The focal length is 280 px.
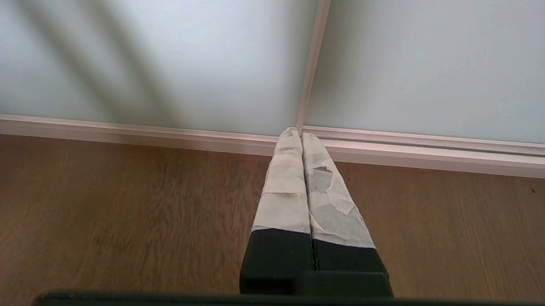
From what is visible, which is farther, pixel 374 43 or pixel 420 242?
pixel 420 242

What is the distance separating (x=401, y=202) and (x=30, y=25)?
2.769ft

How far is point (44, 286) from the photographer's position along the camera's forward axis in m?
0.599

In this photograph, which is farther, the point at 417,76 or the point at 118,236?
the point at 118,236

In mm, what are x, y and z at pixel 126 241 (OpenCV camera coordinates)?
(-355, 208, 649)

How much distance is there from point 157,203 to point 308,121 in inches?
16.83

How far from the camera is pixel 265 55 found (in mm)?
458

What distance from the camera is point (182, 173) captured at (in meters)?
0.725

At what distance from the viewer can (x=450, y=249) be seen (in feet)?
2.227

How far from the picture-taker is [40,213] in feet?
2.195

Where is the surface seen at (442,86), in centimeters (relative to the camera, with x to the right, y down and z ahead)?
(28.8, -11.7, 47.0)

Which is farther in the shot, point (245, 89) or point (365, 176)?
point (365, 176)

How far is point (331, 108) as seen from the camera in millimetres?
554

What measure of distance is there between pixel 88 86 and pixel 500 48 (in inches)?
28.93

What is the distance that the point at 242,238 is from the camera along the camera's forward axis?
656mm

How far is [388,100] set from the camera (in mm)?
514

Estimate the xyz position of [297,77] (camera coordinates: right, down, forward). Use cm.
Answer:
(4.1, -13.7, 49.2)

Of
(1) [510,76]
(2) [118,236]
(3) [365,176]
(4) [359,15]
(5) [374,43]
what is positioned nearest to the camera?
(4) [359,15]

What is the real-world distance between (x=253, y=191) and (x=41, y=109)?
556 millimetres

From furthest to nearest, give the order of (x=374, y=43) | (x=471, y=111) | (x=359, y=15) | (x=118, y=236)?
1. (x=118, y=236)
2. (x=471, y=111)
3. (x=374, y=43)
4. (x=359, y=15)

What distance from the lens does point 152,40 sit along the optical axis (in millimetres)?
442

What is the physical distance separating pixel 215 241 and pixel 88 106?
17.13 inches

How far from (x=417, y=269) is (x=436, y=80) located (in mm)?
453
